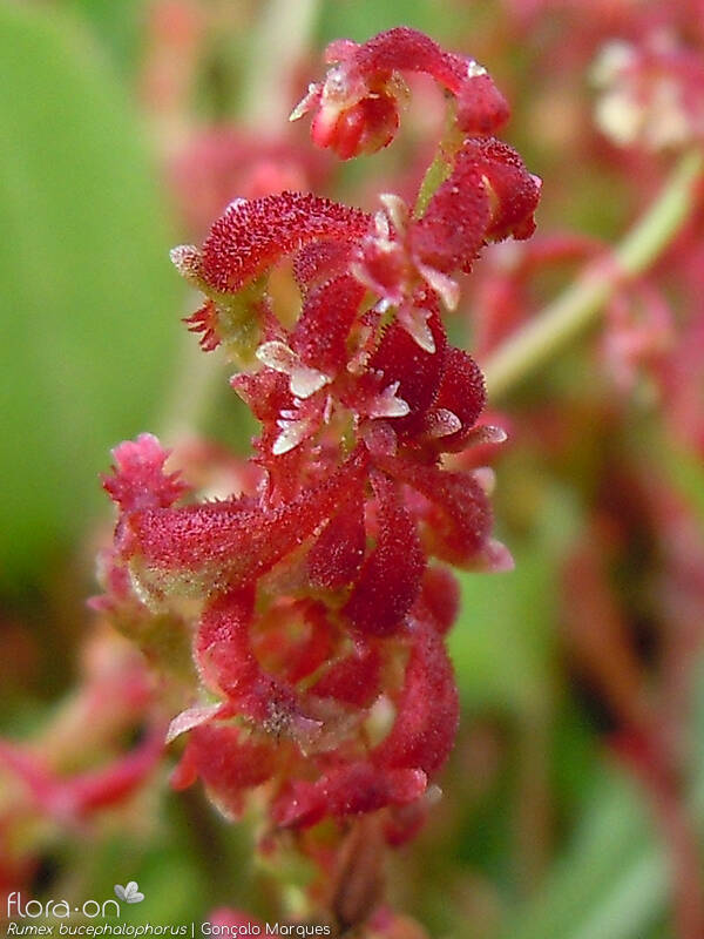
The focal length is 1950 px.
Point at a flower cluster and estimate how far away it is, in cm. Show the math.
Position in the image: (331, 470)
Opposite edges: (278, 828), (401, 29)
Span in pixels = √((401 - 278)² + (828 - 29)²) = 808 px
Real span ≈ 1.8 cm
Depth = focal length · real span / span in pixels = 1950 · 1.8 / 808 = 4.3 cm
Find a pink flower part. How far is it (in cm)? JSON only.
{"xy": [234, 531], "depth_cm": 4.3}
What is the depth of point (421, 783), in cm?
4.4
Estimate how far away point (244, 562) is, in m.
0.04
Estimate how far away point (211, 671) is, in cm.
4.3
